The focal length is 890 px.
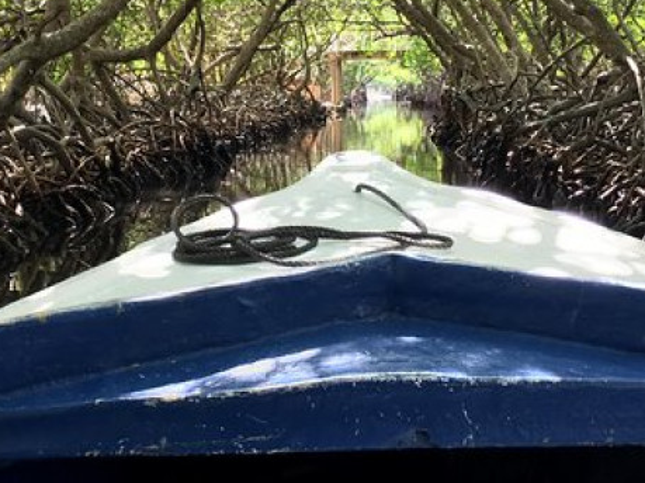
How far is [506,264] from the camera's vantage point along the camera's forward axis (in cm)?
221

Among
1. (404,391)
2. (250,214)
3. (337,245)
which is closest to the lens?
(404,391)

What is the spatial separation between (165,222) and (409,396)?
8.26 m

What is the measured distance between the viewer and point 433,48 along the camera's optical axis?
18.5m

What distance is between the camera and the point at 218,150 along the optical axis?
1564 centimetres

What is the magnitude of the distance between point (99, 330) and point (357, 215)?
1.56 metres

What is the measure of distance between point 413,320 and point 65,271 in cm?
583

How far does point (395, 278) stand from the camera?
2026 mm

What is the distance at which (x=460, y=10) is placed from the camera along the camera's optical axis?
13.8 m

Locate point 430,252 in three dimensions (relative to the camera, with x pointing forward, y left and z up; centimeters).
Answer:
(224, -26, -2)

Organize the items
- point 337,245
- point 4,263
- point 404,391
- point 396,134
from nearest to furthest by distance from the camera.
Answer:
point 404,391 → point 337,245 → point 4,263 → point 396,134

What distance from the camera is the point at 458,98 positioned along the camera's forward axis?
54.6ft

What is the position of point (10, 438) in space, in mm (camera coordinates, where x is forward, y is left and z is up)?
(1532, 538, -340)

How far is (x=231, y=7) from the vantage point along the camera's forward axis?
2428cm

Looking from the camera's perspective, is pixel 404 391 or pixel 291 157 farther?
pixel 291 157

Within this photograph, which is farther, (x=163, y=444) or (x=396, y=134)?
(x=396, y=134)

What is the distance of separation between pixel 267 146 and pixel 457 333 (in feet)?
63.0

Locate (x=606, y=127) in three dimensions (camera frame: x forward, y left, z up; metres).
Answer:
(8.88, -2.75, 1.13)

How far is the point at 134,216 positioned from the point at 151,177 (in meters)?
2.45

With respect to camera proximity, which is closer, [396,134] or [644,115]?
[644,115]

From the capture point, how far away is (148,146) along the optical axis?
12.2 m

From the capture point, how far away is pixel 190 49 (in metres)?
16.5

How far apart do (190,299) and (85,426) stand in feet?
1.19
